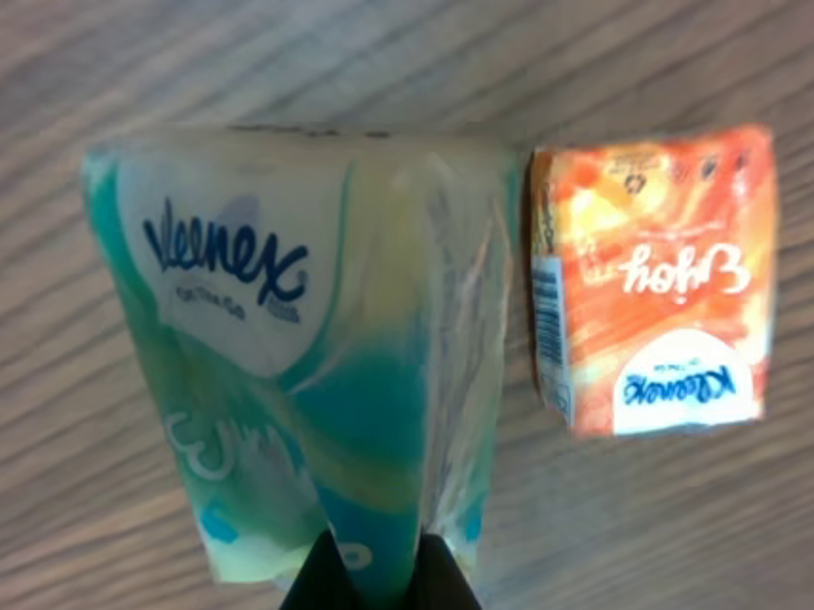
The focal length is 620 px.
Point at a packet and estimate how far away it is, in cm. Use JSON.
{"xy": [657, 209], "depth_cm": 14.1}
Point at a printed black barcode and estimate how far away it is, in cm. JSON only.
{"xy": [546, 265], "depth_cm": 14.9}
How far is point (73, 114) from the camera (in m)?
0.151
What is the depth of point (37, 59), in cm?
14.7
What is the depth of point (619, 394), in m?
0.155
